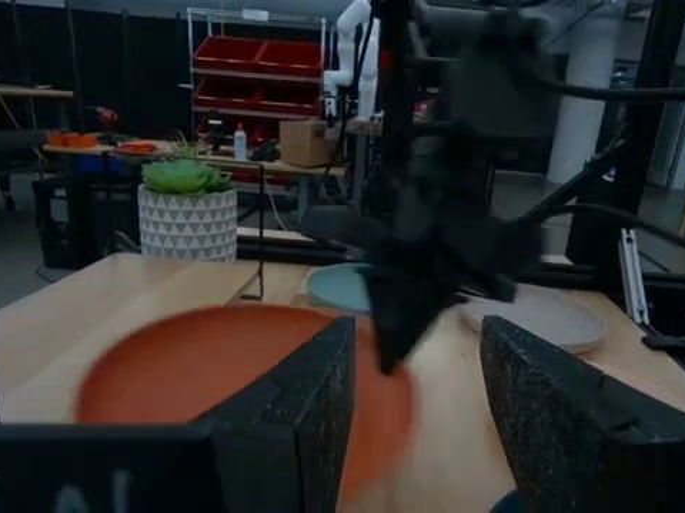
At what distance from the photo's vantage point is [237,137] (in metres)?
3.395

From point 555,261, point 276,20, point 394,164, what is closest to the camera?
point 394,164

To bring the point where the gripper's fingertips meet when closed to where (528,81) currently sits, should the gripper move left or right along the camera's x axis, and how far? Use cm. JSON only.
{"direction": "right", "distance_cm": 8.2}

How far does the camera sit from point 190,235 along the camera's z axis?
656 millimetres

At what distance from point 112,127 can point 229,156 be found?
0.999 m

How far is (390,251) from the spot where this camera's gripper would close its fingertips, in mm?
197

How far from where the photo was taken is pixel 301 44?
13.959 ft

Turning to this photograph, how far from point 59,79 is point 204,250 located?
468.1 centimetres

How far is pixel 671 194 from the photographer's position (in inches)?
176.66

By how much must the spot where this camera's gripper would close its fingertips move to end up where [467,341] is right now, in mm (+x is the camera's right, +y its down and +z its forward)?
(131, 82, 437)

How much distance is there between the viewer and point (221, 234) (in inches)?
27.03

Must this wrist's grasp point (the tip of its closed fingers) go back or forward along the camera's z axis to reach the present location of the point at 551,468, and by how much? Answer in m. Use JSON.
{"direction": "back", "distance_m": 0.037}

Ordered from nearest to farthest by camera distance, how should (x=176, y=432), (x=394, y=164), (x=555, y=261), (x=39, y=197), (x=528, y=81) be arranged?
1. (x=176, y=432)
2. (x=528, y=81)
3. (x=394, y=164)
4. (x=555, y=261)
5. (x=39, y=197)

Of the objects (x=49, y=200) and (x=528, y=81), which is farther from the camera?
(x=49, y=200)

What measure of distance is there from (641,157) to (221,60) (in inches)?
171.80

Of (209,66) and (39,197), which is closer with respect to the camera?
(39,197)

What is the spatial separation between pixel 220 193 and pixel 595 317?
1.814 ft

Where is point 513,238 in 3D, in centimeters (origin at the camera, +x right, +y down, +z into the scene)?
(10.7, -1.1, 28.1)

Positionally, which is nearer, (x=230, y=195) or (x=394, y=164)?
(x=394, y=164)

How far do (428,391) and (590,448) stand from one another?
1.300ft

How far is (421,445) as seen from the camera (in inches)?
14.35

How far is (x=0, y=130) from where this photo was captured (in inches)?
153.03

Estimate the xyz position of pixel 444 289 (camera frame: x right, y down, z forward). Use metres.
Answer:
(0.069, 0.023, 0.307)

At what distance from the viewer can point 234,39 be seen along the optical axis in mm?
4369

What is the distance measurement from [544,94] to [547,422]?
22.5 cm

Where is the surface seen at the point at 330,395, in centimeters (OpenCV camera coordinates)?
(-0.2, 2.3, 7.5)

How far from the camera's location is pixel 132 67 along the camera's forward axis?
4.473 m
